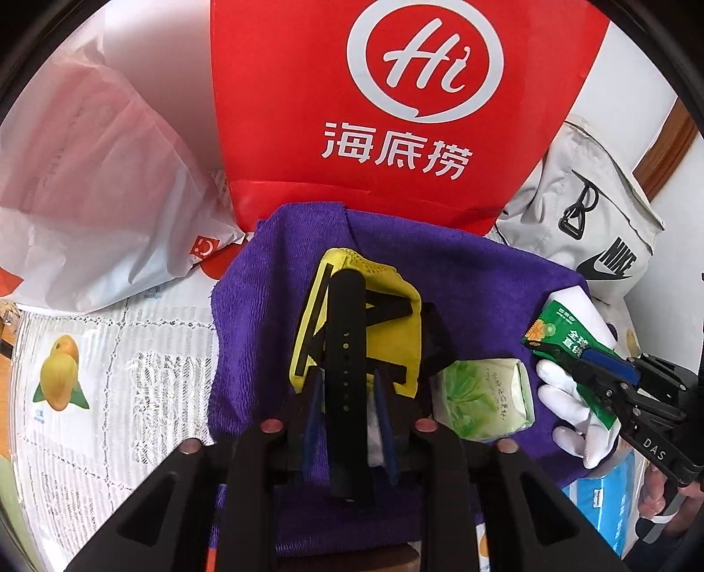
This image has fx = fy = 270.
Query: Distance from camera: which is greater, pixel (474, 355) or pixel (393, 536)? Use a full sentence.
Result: Out of pixel (474, 355) and pixel (393, 536), the one further from the camera is pixel (474, 355).
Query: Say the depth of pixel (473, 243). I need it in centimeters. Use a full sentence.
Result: From the lens, pixel (473, 243) is about 20.3 centimetres away.
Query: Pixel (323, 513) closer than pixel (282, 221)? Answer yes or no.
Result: Yes
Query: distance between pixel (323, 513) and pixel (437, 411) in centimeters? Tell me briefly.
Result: Straight-line distance, pixel (323, 513) to pixel (437, 411): 8.9 centimetres.
